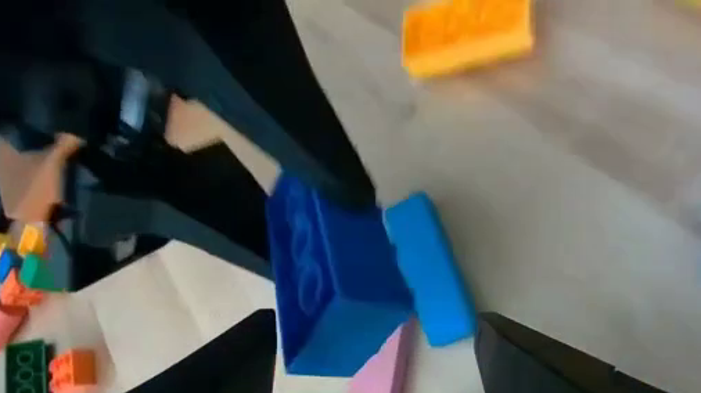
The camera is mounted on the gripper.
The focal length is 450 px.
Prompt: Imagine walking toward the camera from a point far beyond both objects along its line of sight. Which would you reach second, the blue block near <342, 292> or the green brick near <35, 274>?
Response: the blue block

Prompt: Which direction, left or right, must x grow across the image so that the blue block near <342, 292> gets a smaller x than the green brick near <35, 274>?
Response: left

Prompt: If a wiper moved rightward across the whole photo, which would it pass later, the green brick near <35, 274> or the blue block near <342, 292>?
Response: the blue block

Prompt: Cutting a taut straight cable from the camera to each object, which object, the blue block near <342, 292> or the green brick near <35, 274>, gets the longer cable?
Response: the green brick

